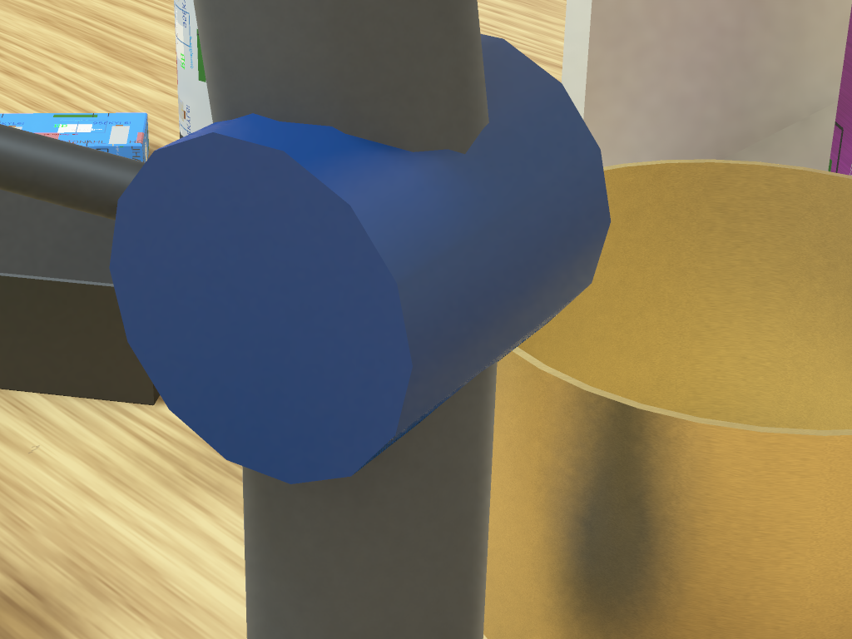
### Give me the range from the camera to the surface at [805, 190].
[1] 136.0 centimetres
[2] 279.6 centimetres
[3] 66.2 centimetres
[4] 32.2 centimetres
[3] 66.2 centimetres

### Give me the range from the camera to the surface at [350, 445].
[1] 38.8 centimetres
[2] 83.7 centimetres
[1] 38.8 centimetres

### Give me the range from the camera to the surface at [353, 98].
[1] 26.5 centimetres
[2] 37.7 centimetres
[2] 37.7 centimetres

### Give me the range from the camera to the surface at [334, 457].
[1] 18.0 centimetres
[2] 39.3 centimetres
[3] 85.8 centimetres
[2] 39.3 centimetres

### Give me the range from the camera to the surface at [401, 139].
[1] 15.9 centimetres
[2] 10.3 centimetres
[3] 38.3 centimetres
[4] 24.7 centimetres
[3] 38.3 centimetres

